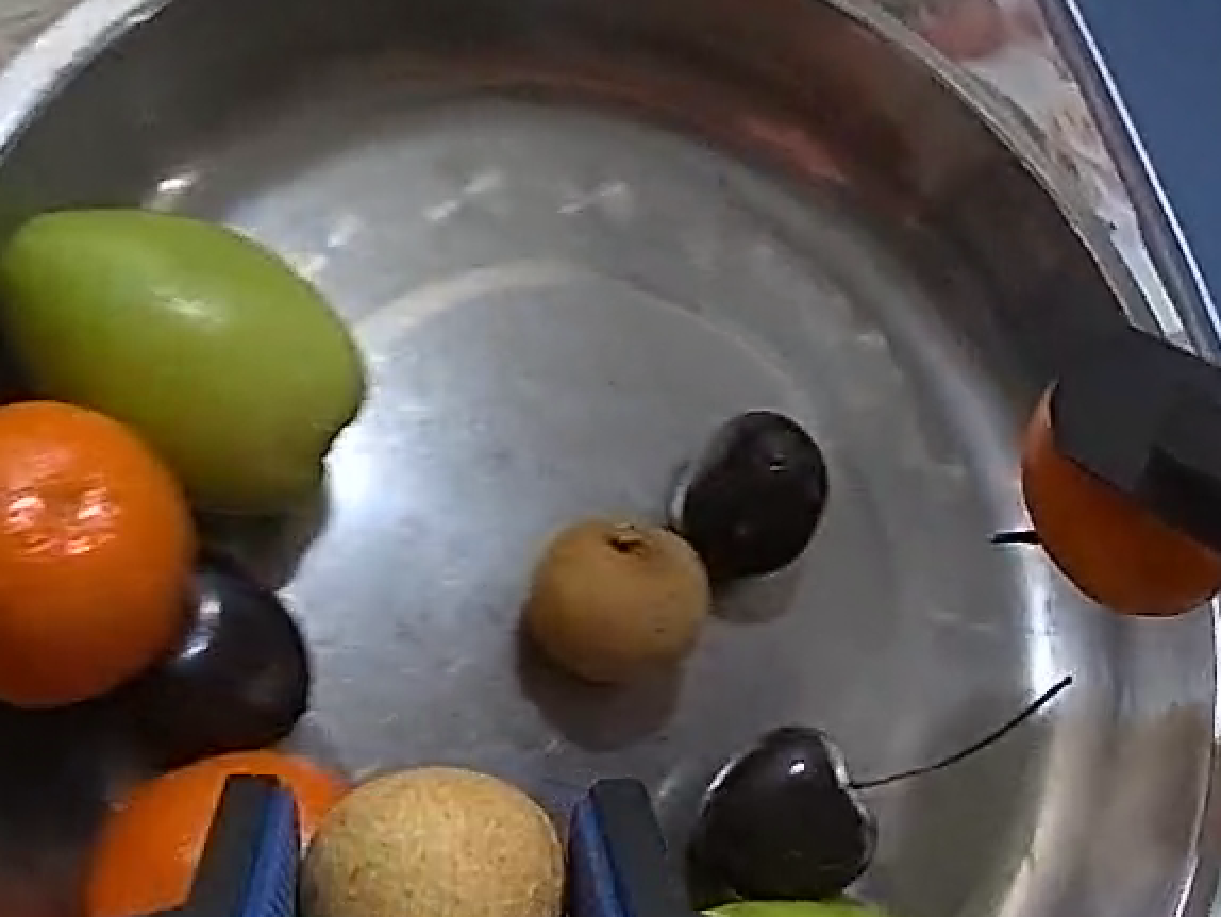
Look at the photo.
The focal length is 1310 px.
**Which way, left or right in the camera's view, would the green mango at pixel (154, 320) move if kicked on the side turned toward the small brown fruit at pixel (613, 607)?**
left

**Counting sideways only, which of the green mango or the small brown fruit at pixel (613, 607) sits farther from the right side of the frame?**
the green mango

